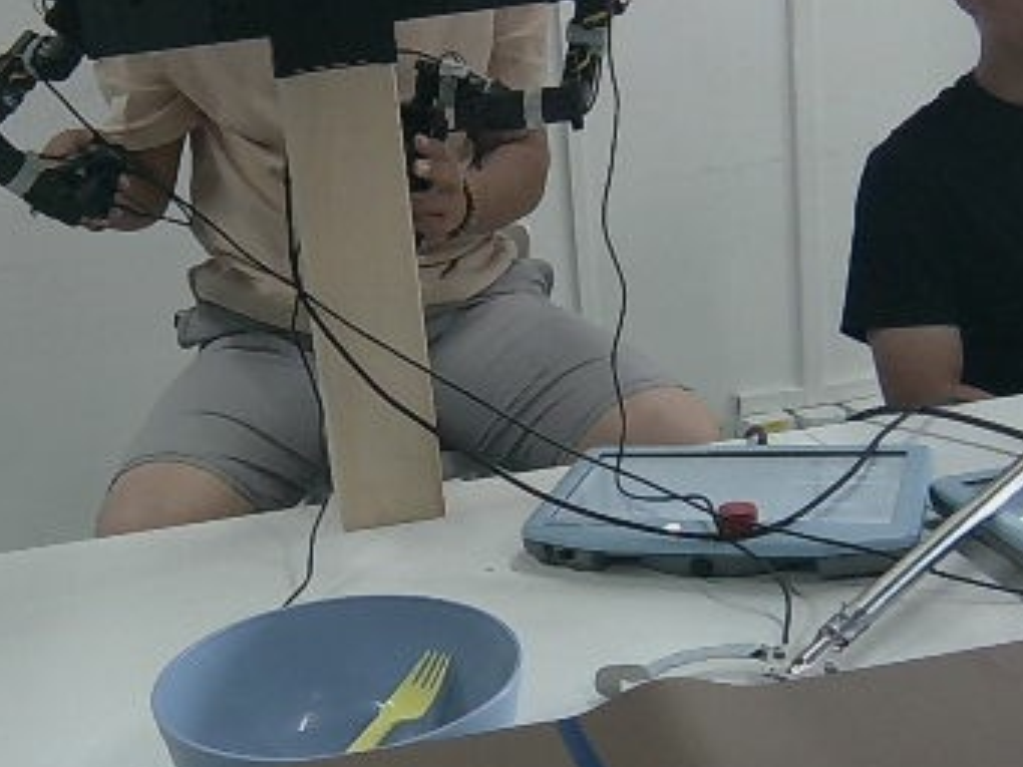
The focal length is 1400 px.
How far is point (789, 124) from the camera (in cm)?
253.3
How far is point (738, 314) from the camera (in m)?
2.615
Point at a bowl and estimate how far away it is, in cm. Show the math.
Position in the image: (281, 690)
Endpoints: (155, 707), (520, 645)
Size in pixels = √((520 - 155)² + (707 - 645)²) = 370 px
True size ≈ 19.5 cm
Distance = focal length · true size / size in pixels = 1400 · 19.5 / 370 = 73.8 cm
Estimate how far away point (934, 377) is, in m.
1.554
